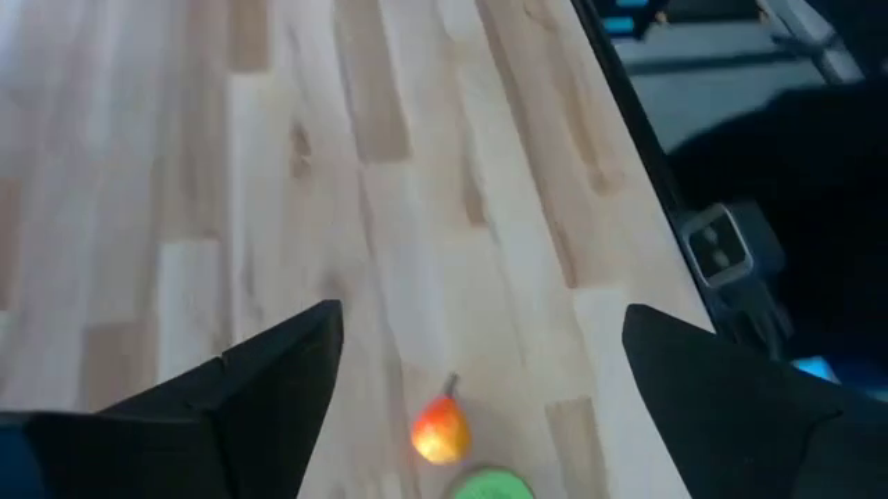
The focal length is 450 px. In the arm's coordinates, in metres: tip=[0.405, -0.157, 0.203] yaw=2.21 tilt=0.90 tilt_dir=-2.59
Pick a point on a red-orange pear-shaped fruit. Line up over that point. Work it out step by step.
Red-orange pear-shaped fruit: pixel (440, 430)
Going straight down, the gripper lands at: (437, 438)
Error right in the image ≈ 0.001 m
Error up in the image ≈ 0.004 m
Image right, in the arm's axes = (cos(yaw), sin(yaw)) = (cos(2.21), sin(2.21)) = (-0.597, 0.803)
Image up, in the arm's axes = (-sin(yaw), cos(yaw)) = (-0.803, -0.597)
Move = error right * image right + error up * image up = 0.001 * (-0.597, 0.803) + 0.004 * (-0.803, -0.597) = (-0.004, -0.002) m
Target = tip + move = (0.405, -0.157) + (-0.004, -0.002) = (0.401, -0.159) m
Length of the move = sqrt((-0.004)^2 + (-0.002)^2) = 0.004 m
Lined up to begin with (within 0.02 m)? 0.004 < 0.02, so yes
